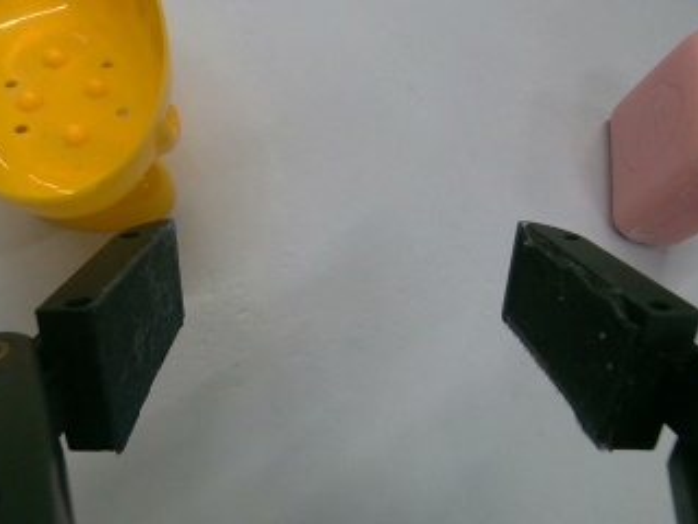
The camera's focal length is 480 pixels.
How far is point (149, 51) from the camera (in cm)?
15.9
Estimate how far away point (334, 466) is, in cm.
14.3
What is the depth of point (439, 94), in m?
0.222
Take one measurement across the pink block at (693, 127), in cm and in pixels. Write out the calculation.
True span ≈ 8.0 cm
Endpoints: (693, 33), (693, 232)
Apparent span = 232 - 33 = 199 px
